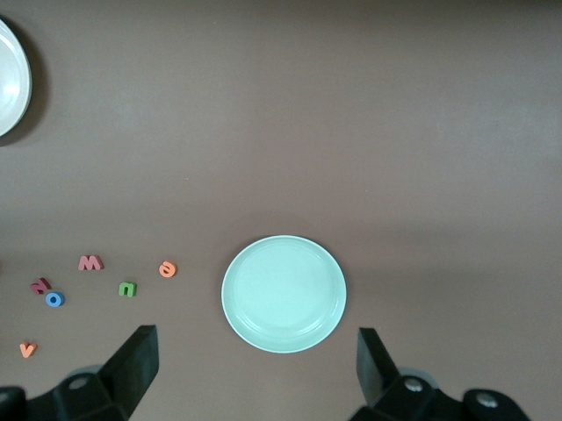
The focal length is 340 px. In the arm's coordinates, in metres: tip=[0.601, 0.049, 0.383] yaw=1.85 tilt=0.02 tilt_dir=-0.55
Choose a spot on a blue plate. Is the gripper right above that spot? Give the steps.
Blue plate: at (284, 284)
Where the gripper would land: (276, 218)
Offset right in the image ≈ 0.010 m
Offset up in the image ≈ -0.109 m
Image right, in the arm's axes = (cos(yaw), sin(yaw)) = (cos(1.85), sin(1.85)) = (-0.276, 0.961)
Image up, in the arm's axes = (-sin(yaw), cos(yaw)) = (-0.961, -0.276)
Move = offset right × image right + offset up × image up = 0.010 × (-0.276, 0.961) + (-0.109) × (-0.961, -0.276) = (0.102, 0.040) m
Goal = tip + move = (0.601, 0.049) + (0.102, 0.040) = (0.703, 0.089) m
Distance to move = √(0.102² + 0.040²) = 0.110 m
Lined up (within 0.02 m)? 0.110 ≥ 0.02, so no
